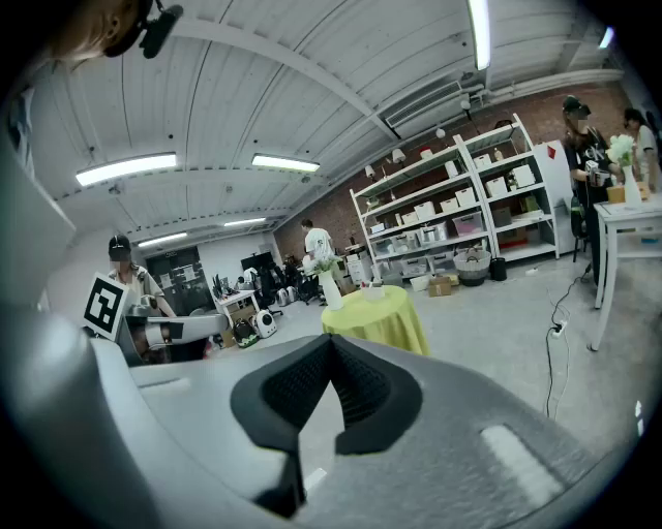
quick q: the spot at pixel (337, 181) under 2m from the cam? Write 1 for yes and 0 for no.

0

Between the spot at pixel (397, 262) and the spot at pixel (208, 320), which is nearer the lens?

The spot at pixel (208, 320)

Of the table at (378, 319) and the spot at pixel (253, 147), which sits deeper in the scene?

The spot at pixel (253, 147)

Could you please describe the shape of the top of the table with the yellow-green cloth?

The top of that table is round.

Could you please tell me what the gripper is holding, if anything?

Nothing; it's empty

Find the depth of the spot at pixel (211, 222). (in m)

3.39m

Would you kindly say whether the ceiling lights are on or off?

Switched on

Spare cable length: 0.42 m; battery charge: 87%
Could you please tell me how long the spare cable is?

The spare cable is 0.42 m long.

